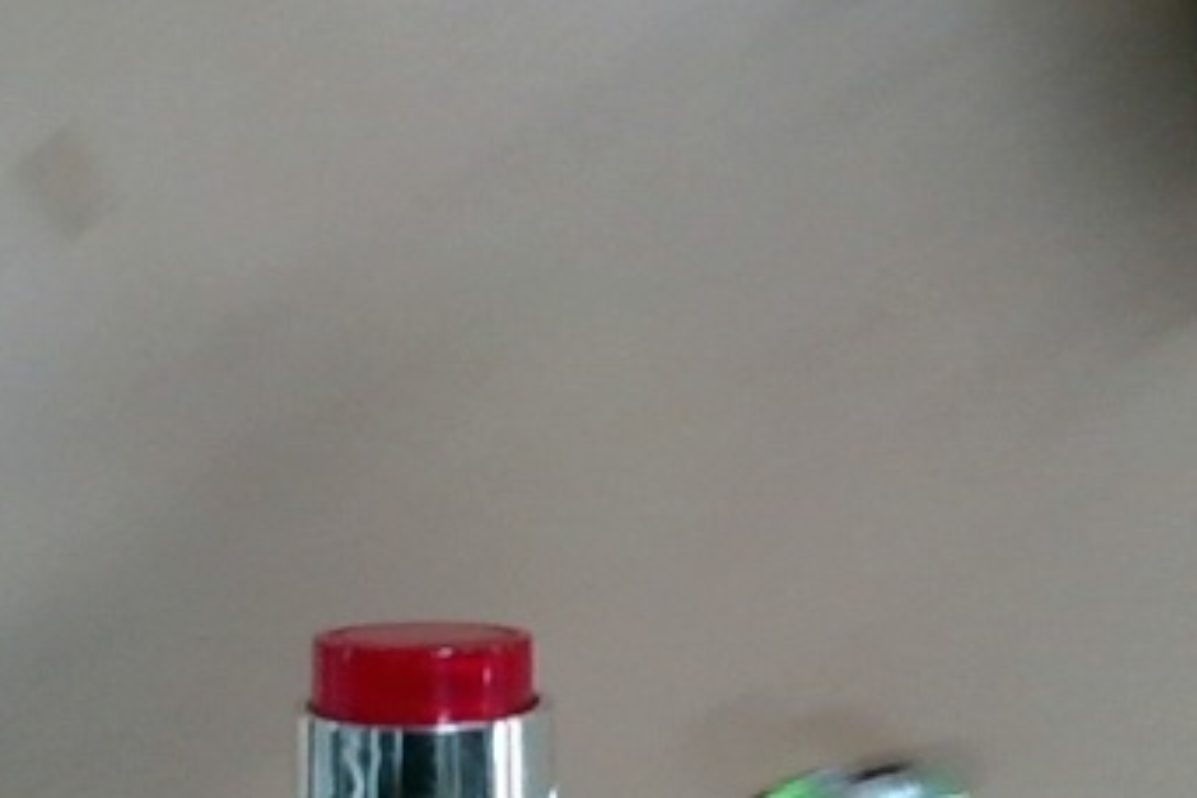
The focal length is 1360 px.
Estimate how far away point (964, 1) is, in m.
0.428
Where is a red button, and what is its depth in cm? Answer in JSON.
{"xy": [379, 670], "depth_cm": 13.5}
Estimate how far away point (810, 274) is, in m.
0.448
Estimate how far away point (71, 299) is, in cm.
43.6
